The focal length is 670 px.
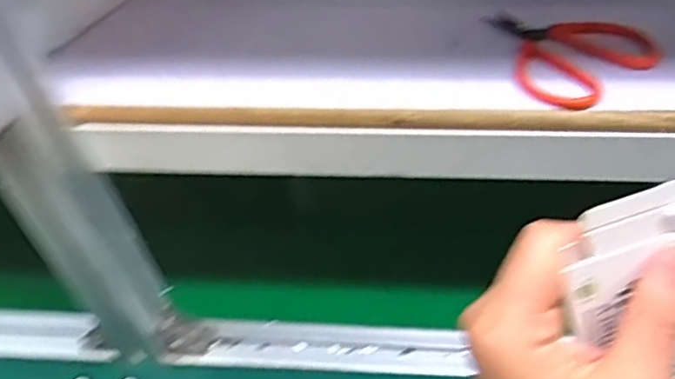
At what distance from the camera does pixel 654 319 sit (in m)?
0.223

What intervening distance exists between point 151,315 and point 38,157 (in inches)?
6.83

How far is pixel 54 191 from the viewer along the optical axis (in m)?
0.467

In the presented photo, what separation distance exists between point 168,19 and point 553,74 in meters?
0.304

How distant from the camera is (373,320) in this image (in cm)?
60.5

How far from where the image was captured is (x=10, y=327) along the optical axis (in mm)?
649

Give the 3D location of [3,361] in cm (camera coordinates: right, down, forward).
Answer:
(-26.9, 14.0, 61.5)

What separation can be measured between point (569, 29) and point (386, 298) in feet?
0.965

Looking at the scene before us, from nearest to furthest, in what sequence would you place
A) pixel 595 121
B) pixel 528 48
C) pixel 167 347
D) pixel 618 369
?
pixel 618 369
pixel 595 121
pixel 528 48
pixel 167 347

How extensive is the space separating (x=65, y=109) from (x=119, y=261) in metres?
0.123

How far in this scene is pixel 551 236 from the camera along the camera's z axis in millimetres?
236

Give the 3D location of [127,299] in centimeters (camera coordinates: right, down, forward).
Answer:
(-15.5, 8.2, 54.8)

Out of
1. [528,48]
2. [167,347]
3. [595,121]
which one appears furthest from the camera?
[167,347]

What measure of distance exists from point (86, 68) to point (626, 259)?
398mm

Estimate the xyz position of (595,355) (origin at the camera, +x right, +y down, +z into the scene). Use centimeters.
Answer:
(9.5, 6.1, 23.7)

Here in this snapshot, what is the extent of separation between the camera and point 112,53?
508 mm

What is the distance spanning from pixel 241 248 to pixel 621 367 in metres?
0.626

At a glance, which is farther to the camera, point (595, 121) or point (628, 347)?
point (595, 121)

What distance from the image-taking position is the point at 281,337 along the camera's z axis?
59.1cm

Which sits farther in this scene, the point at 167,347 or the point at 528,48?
the point at 167,347

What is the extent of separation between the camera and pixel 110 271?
52.8 cm

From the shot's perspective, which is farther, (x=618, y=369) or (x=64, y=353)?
(x=64, y=353)

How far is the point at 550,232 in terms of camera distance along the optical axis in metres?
0.237
